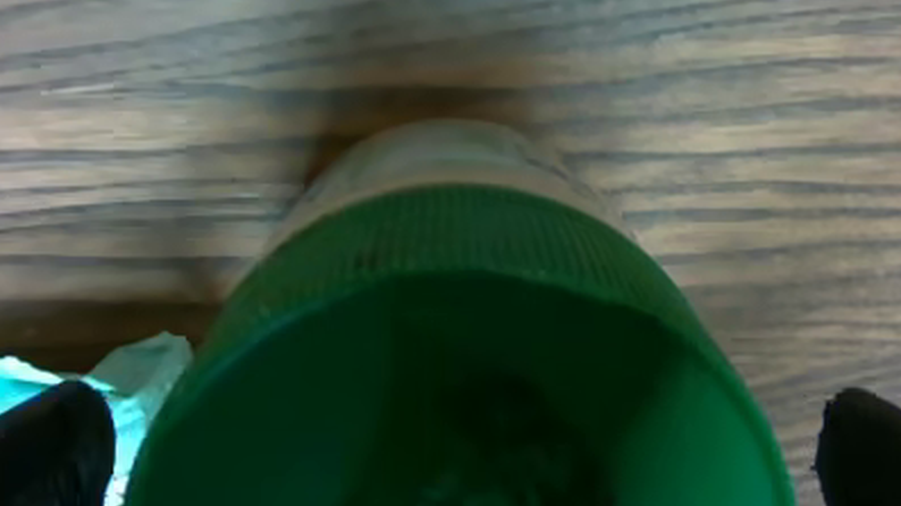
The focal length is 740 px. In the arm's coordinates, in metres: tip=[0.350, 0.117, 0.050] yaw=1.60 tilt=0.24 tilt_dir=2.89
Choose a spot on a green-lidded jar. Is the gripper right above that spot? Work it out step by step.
Green-lidded jar: pixel (459, 402)
Where the gripper would land: (451, 270)
Offset right in the picture ≈ -0.002 m
Offset up in the picture ≈ 0.019 m (measured in the arm's xy plane; from this camera angle, the point appears below the landing spot)
Picture right, in the arm's axes = (cos(yaw), sin(yaw)) = (cos(1.60), sin(1.60)) = (-0.029, 1.000)
Picture up, in the arm's axes = (-sin(yaw), cos(yaw)) = (-1.000, -0.029)
Move = offset right * picture right + offset up * picture up = -0.002 * (-0.029, 1.000) + 0.019 * (-1.000, -0.029) = (-0.019, -0.003) m
Goal = tip + move = (0.350, 0.117) + (-0.019, -0.003) = (0.331, 0.114) m
Length of the move = sqrt((-0.019)^2 + (-0.003)^2) = 0.019 m
Lined up (within 0.02 m)? 0.019 < 0.02, so yes
